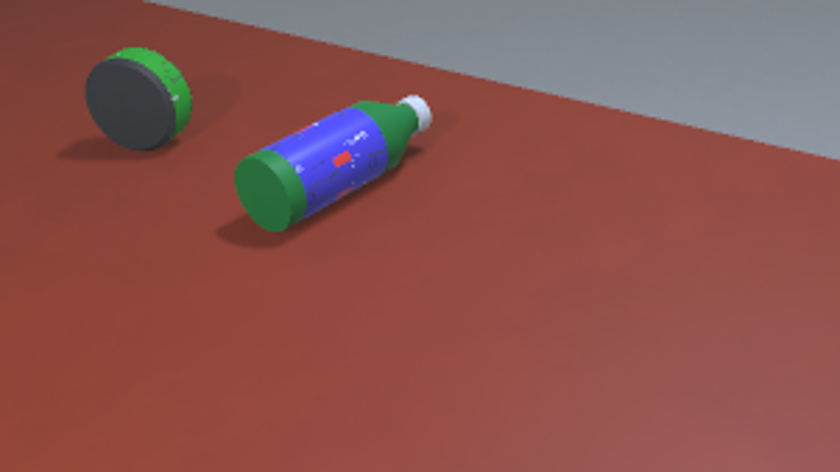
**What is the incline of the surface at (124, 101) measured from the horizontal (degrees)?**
90

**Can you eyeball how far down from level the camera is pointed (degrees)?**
28

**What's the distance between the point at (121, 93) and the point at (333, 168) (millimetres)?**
241

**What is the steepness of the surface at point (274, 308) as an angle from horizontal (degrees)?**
0

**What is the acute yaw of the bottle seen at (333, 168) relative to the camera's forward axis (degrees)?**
45

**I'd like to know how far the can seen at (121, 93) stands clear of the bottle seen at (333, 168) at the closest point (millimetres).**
143

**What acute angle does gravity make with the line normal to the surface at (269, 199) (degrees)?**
90

